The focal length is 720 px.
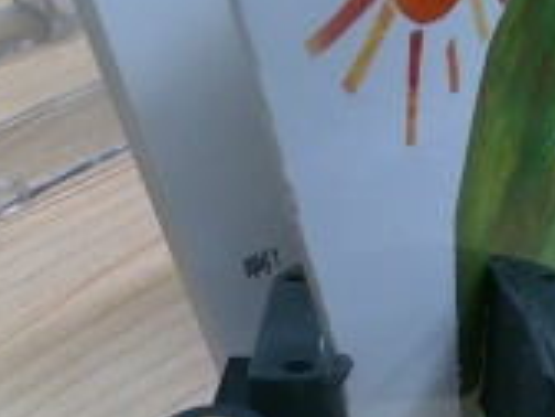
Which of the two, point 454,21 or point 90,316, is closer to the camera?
point 454,21

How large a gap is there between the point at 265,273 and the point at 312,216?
0.087 feet

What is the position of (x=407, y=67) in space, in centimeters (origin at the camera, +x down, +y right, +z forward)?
(-1.5, 1.4, 7.9)

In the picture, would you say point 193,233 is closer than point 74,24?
Yes

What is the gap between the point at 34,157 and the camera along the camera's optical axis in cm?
24.9

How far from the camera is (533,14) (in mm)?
89

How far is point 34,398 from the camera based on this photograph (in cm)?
17.2

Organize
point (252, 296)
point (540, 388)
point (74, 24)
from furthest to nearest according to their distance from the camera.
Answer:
point (74, 24) > point (252, 296) > point (540, 388)

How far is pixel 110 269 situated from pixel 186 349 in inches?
1.53

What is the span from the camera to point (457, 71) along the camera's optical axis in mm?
83

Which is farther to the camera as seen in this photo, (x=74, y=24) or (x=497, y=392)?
(x=74, y=24)

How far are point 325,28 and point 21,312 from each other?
0.150 meters

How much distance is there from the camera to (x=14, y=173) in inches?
9.54

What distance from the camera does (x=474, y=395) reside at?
9.8cm

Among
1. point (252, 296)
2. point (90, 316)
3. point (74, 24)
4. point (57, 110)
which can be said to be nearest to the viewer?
point (252, 296)

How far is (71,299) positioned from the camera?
19.6 cm

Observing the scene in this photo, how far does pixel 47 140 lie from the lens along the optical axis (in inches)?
10.12

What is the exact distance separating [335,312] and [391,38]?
30 millimetres

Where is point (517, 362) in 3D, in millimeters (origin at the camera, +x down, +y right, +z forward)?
(19, 29, 83)

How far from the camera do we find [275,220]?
0.321 ft

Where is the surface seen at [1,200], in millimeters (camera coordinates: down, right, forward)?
(-2, -84, 230)

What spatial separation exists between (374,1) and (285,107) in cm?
1.5
